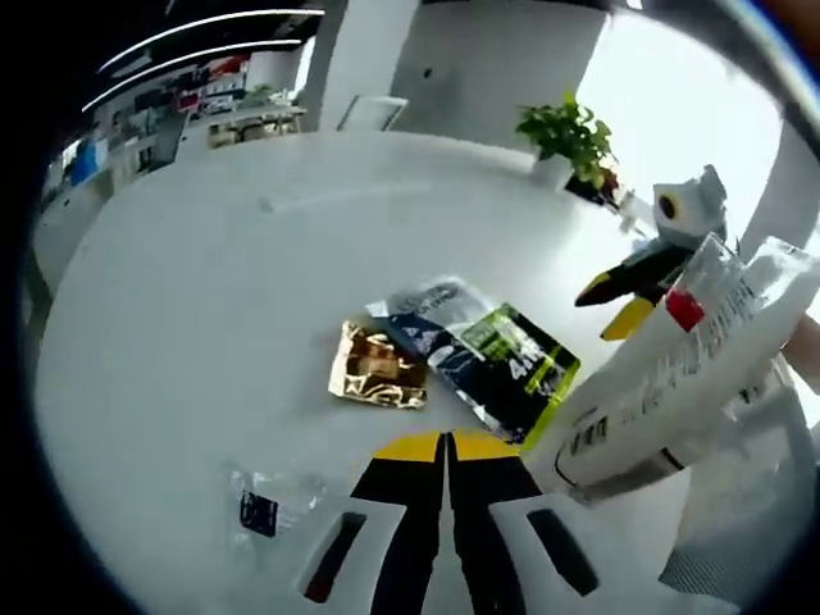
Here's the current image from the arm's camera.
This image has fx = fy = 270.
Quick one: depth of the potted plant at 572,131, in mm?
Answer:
647mm
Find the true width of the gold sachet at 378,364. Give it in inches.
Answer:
2.5in
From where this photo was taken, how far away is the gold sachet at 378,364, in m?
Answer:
0.177m
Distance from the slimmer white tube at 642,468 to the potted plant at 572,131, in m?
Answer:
0.934m
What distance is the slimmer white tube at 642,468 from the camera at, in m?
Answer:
0.090m
